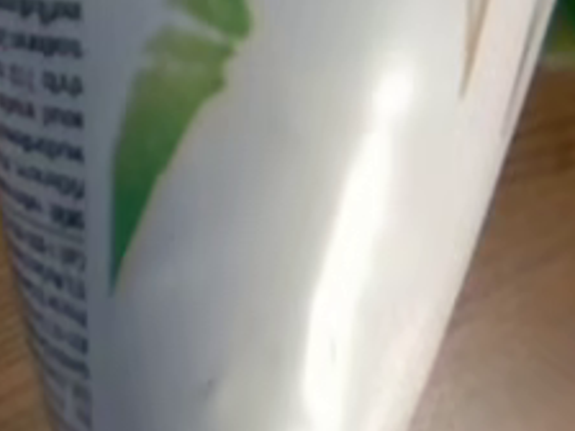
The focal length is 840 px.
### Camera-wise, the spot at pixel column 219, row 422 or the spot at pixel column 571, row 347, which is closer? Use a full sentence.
For the spot at pixel column 219, row 422 versus the spot at pixel column 571, row 347, closer to the camera is the spot at pixel column 219, row 422.

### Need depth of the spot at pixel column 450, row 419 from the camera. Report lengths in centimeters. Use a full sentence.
The range from the camera to the spot at pixel column 450, row 419 is 22.9 cm.

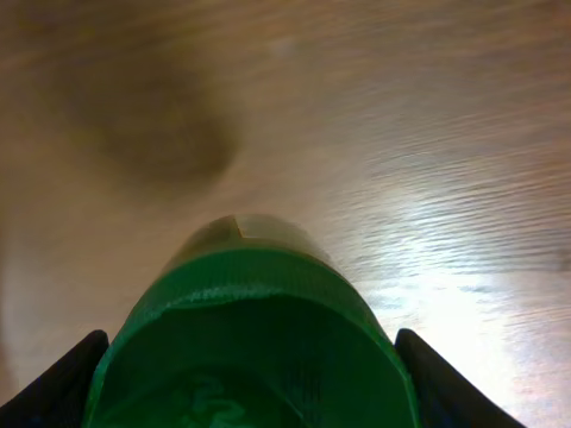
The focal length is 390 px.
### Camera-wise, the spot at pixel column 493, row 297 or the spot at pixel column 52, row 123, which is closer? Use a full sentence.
For the spot at pixel column 493, row 297 versus the spot at pixel column 52, row 123, closer to the camera is the spot at pixel column 52, row 123.

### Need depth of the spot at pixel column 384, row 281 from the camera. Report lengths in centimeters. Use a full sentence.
The range from the camera to the spot at pixel column 384, row 281 is 22.9 cm.

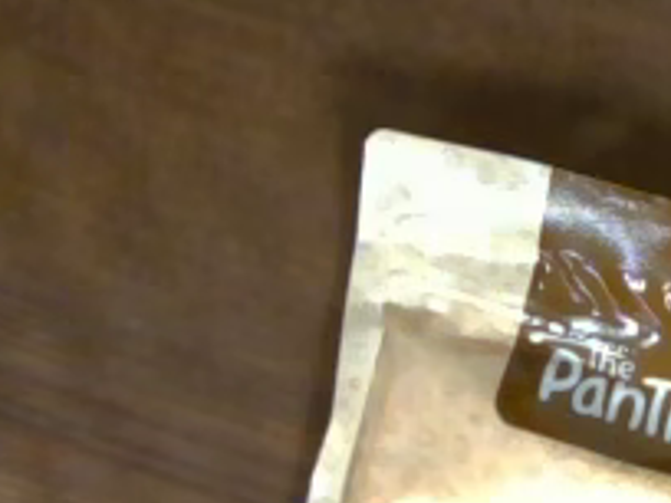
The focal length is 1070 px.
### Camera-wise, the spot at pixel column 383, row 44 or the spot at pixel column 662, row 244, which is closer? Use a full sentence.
For the spot at pixel column 383, row 44 versus the spot at pixel column 662, row 244, closer to the camera is the spot at pixel column 662, row 244.

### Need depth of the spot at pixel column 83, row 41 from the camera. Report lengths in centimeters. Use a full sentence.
The range from the camera to the spot at pixel column 83, row 41 is 29.0 cm.

